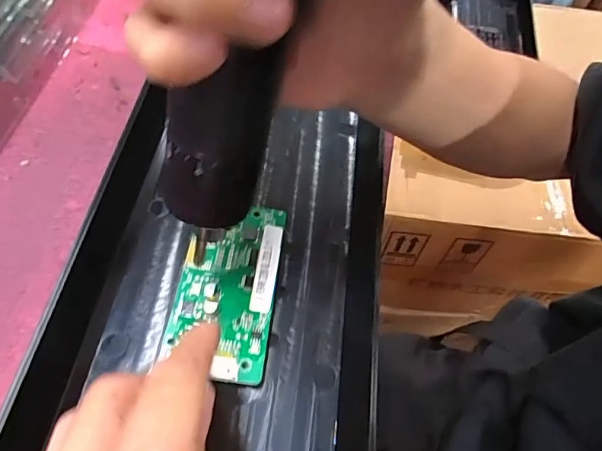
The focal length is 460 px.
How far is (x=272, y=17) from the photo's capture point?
116 millimetres

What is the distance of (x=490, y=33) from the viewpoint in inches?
31.59

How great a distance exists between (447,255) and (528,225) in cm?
10.7

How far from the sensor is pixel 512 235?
1.934ft

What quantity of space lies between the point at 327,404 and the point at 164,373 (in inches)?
3.92

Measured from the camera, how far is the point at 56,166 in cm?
27.4

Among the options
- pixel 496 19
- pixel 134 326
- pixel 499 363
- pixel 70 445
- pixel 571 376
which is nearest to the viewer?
pixel 70 445

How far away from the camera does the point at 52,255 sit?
0.243m

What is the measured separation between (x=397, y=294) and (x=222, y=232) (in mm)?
550

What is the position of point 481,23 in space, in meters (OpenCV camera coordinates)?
(0.315, -0.353, 0.806)

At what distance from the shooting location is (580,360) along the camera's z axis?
0.904ft

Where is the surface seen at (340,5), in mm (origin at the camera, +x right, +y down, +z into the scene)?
(12, -64, 135)

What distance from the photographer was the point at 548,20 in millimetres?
856

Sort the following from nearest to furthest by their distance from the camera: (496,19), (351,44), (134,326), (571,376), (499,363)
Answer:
(351,44) < (134,326) < (571,376) < (499,363) < (496,19)

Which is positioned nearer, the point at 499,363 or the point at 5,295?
the point at 5,295

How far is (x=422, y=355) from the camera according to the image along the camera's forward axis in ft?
1.420

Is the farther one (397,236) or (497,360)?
(397,236)

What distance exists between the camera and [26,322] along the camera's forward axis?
8.73 inches

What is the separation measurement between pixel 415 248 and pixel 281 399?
1.479 feet

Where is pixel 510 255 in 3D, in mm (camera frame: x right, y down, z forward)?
(282, 40, 621)

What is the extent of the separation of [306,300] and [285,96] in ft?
0.360

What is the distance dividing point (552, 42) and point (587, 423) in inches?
32.65

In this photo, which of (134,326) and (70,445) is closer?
(70,445)
